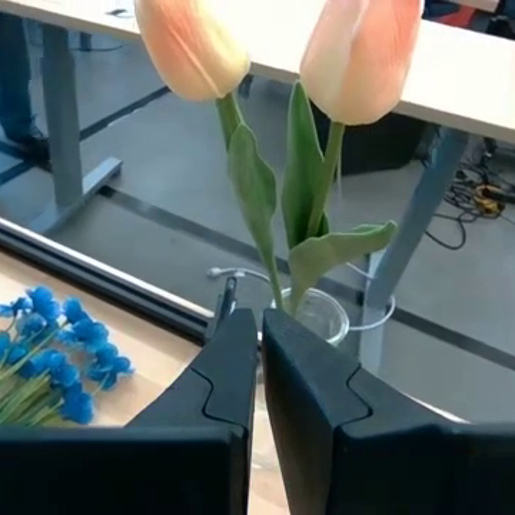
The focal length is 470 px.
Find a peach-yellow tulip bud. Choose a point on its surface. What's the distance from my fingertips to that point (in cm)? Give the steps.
Where the fingertips would meet: pixel (269, 332), depth: about 10.9 cm
Peach-yellow tulip bud: pixel (355, 65), depth: about 12.2 cm
Ahead = object depth - fingertip depth = 12.2 - 10.9 = 1.3 cm
Right of the fingertips: about 2.4 cm
Down from the fingertips: about -6.8 cm
Total distance = sqrt(ahead^2 + right^2 + down^2) = sqrt(1.3^2 + 2.4^2 + (-6.8)^2) = 7.3 cm
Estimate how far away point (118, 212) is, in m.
1.899
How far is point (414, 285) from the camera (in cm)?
179.1
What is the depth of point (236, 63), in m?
0.150
